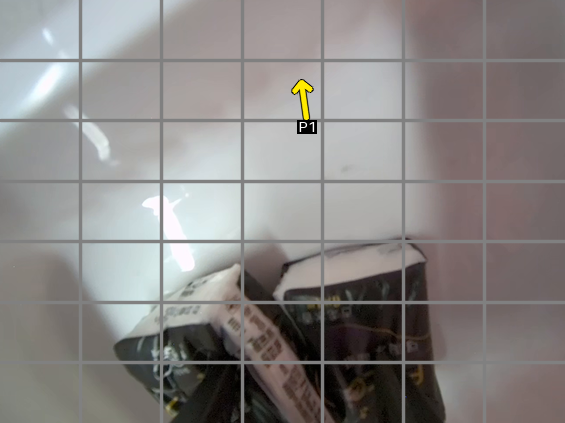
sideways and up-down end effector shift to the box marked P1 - Left 0.1 inches, up 3.1 inches.
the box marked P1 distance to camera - 3.7 inches.
